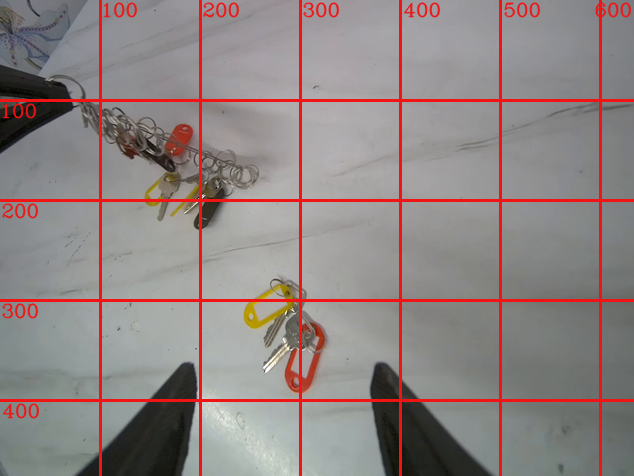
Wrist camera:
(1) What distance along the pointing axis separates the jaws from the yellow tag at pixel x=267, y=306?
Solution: Close to 4.6 in.
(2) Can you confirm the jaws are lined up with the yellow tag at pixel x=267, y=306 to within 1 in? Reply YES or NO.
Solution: NO.
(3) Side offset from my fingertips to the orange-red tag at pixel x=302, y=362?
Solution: Looks like 0.7 in right.
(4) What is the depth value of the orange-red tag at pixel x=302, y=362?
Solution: Approximately 8.2 in.
